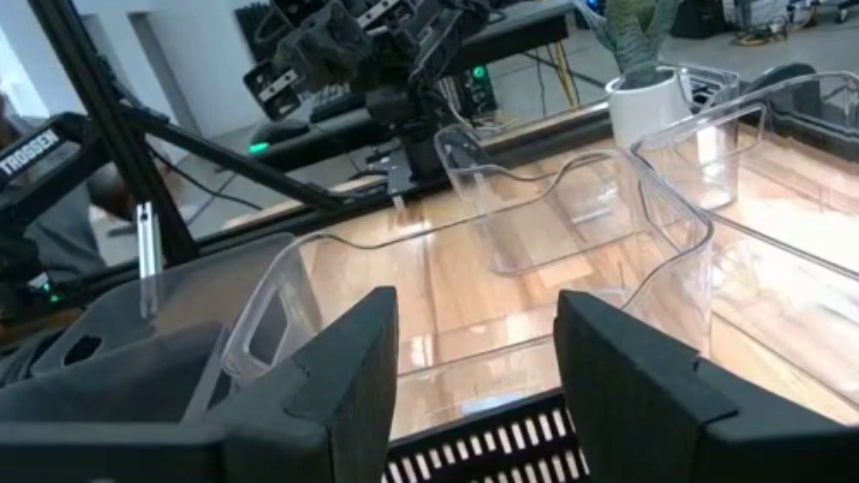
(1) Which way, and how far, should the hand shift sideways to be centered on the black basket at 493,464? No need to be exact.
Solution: Right: 2 cm.
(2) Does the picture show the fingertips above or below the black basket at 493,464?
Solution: Above.
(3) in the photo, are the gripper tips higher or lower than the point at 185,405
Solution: Higher.
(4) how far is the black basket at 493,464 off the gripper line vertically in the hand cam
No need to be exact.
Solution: Down: 15 cm.
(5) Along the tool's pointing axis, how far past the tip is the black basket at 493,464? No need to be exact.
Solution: Approx. 11 cm.
